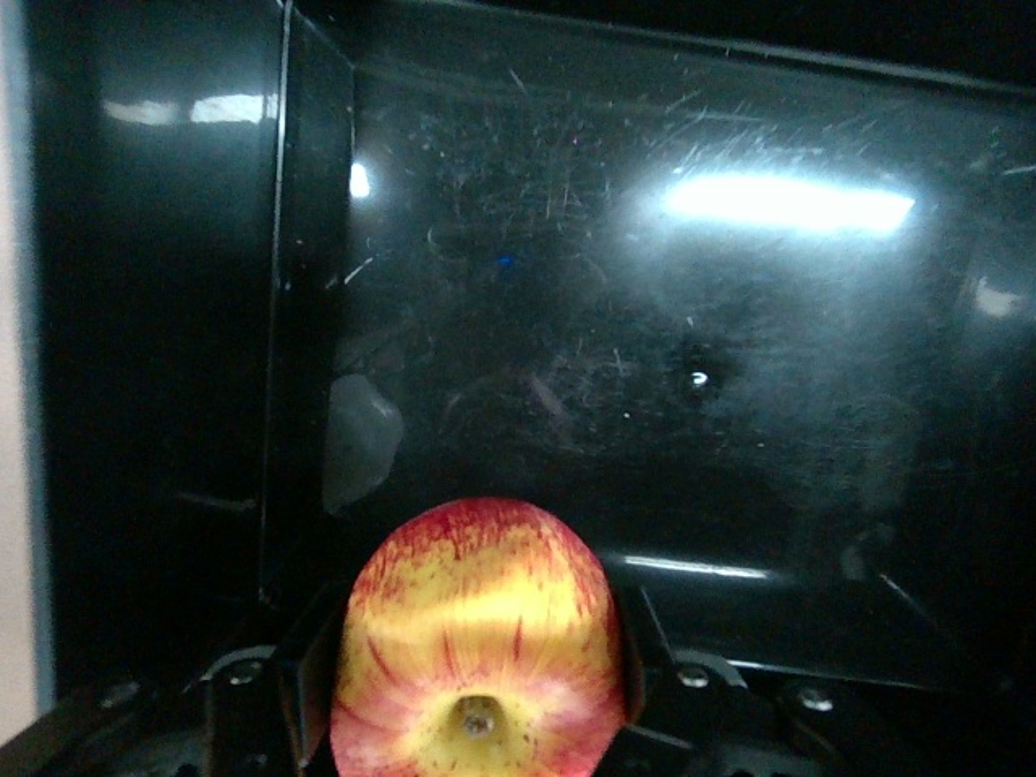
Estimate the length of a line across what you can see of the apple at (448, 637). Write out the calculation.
True size ≈ 5.8 cm
Endpoints: (342, 637), (620, 637)
Apparent size = 620 − 342 = 278 px
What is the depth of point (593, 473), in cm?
22.5
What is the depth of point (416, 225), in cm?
20.5
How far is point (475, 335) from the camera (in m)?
0.214
